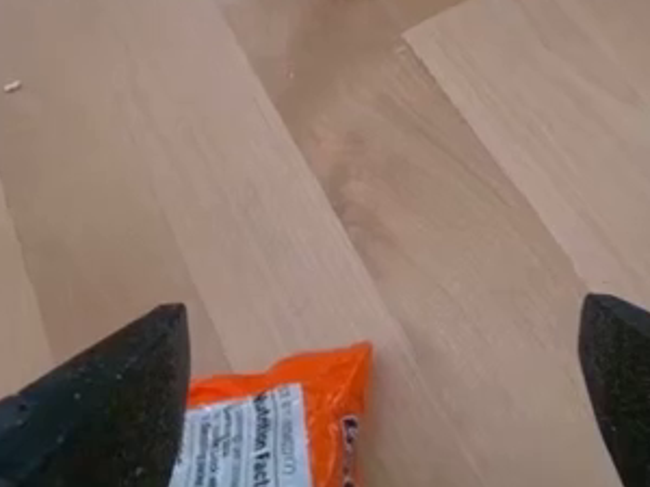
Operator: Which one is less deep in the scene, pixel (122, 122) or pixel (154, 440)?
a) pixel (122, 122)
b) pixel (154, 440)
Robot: b
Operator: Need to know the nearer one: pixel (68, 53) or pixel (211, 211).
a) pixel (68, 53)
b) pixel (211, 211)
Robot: b
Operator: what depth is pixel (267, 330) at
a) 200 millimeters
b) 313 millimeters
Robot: a
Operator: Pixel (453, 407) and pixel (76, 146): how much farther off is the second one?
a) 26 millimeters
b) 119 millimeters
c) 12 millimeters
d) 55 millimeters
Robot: d
